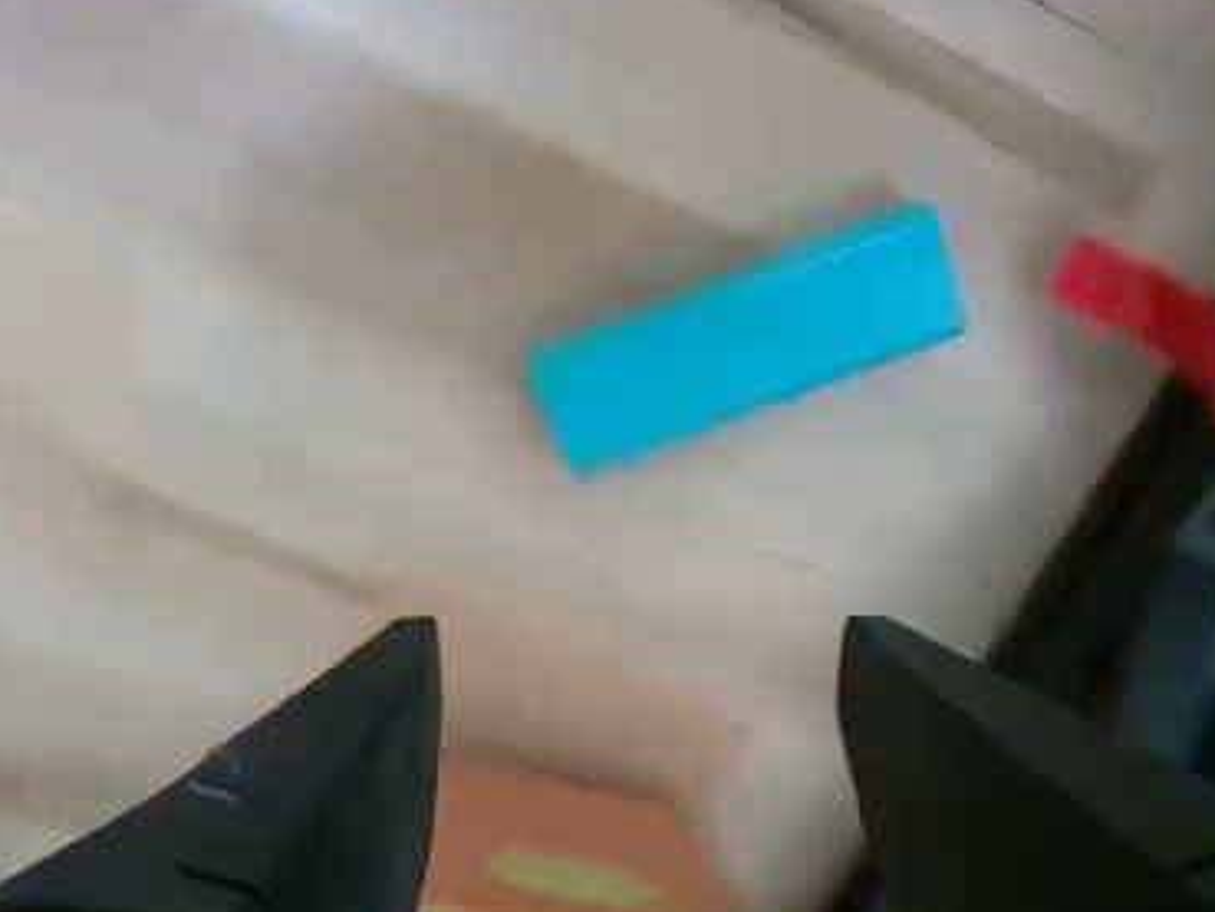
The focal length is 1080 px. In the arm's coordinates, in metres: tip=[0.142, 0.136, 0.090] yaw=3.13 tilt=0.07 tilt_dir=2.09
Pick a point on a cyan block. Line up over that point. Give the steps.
Cyan block: at (745, 340)
Going straight down, the gripper lands at: (604, 386)
Gap right in the image ≈ 0.025 m
Gap up in the image ≈ 0.008 m
Image right, in the arm's axes = (cos(yaw), sin(yaw)) = (cos(3.13), sin(3.13)) = (-1.000, 0.012)
Image up, in the arm's axes = (-sin(yaw), cos(yaw)) = (-0.012, -1.000)
Move = gap right * image right + gap up * image up = 0.025 * (-1.000, 0.012) + 0.008 * (-0.012, -1.000) = (-0.025, -0.008) m
New position = tip + move = (0.142, 0.136) + (-0.025, -0.008) = (0.117, 0.128) m
Length of the move = sqrt((-0.025)^2 + (-0.008)^2) = 0.026 m
Lined up before the move (within 0.02 m)? 0.026 >= 0.02, so no
